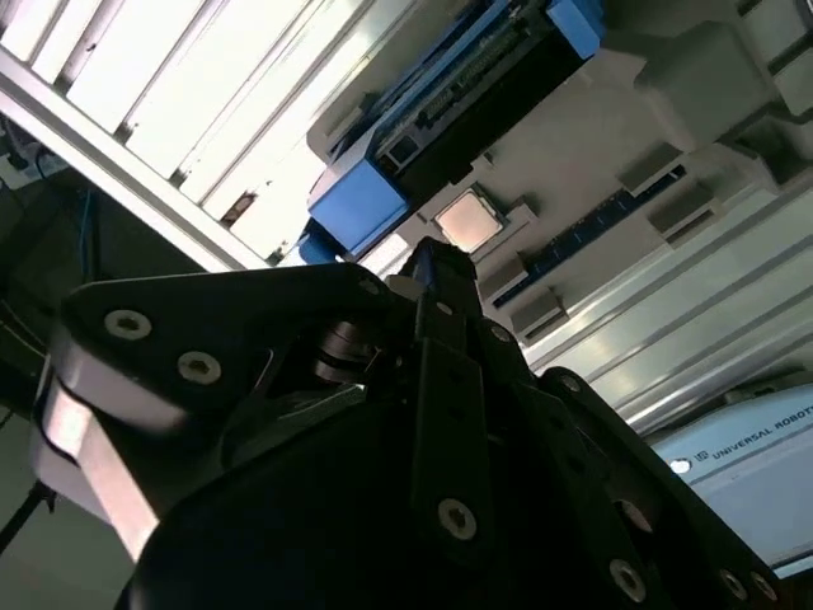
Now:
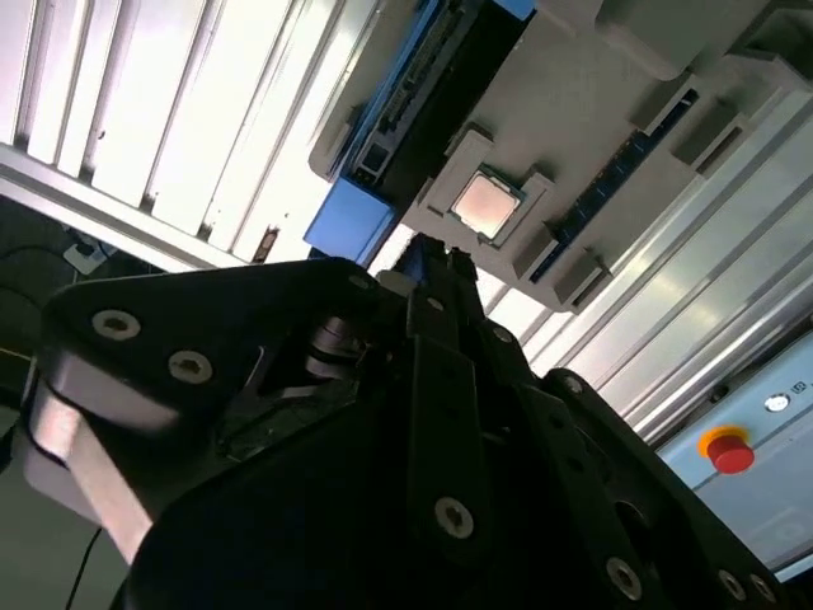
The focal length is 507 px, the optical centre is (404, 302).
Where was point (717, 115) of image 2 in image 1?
[695, 194]
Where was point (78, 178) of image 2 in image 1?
[52, 85]
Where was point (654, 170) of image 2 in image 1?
[628, 230]
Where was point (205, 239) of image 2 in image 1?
[177, 186]
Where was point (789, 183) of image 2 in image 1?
[737, 271]
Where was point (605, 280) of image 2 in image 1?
[560, 320]
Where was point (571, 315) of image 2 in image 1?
hidden
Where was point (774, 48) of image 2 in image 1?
[757, 149]
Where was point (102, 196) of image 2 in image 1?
[75, 112]
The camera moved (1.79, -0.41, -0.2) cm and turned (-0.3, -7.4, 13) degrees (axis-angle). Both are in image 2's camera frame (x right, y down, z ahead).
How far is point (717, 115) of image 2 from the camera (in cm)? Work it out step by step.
In image 1: (695, 194)
Lens distortion: small
Corrected for the turn = (695, 194) rotated by (0.3, 7.4, -13) degrees = (753, 106)
Disparity in x = 753 - 717 = 36 px
Pixels from centre = 753 - 404 = 349 px
Depth = (focal length * move right - pixels from centre * move ahead) / disparity = (507 * 1.79 - 349 * (-0.2)) / 36 = (907.53 - (-69.8)) / 36 = 977.33 / 36 = 27.1 cm
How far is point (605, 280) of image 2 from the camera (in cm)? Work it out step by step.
In image 1: (560, 320)
Lens distortion: small
Corrected for the turn = (560, 320) rotated by (0.3, 7.4, -13) degrees = (634, 273)
Disparity in x = 634 - 605 = 29 px
Pixels from centre = 634 - 404 = 230 px
Depth = (focal length * move right - pixels from centre * move ahead) / disparity = (507 * 1.79 - 230 * (-0.2)) / 29 = (907.53 - (-46)) / 29 = 953.53 / 29 = 32.9 cm
